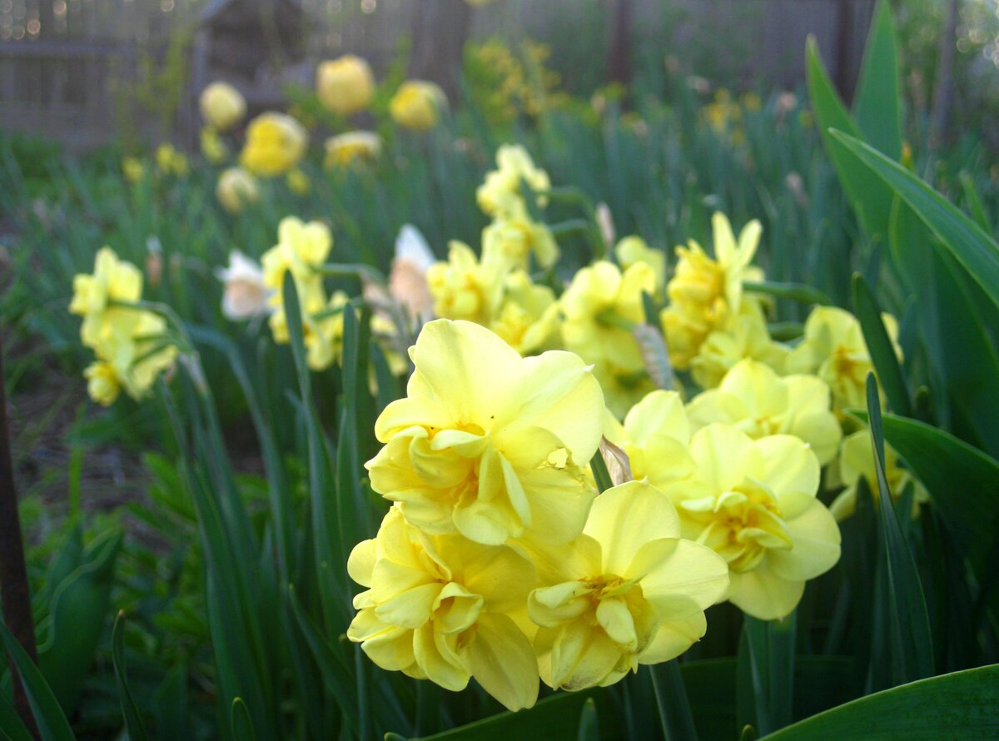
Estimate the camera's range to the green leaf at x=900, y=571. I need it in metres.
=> 0.318 m
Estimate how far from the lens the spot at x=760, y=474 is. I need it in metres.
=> 0.316 m
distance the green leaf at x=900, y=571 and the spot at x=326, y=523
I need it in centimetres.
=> 17.1 cm
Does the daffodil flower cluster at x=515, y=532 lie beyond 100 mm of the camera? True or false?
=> true
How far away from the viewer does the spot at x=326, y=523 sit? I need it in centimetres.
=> 40.5 cm
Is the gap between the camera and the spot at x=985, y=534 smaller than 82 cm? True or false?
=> true
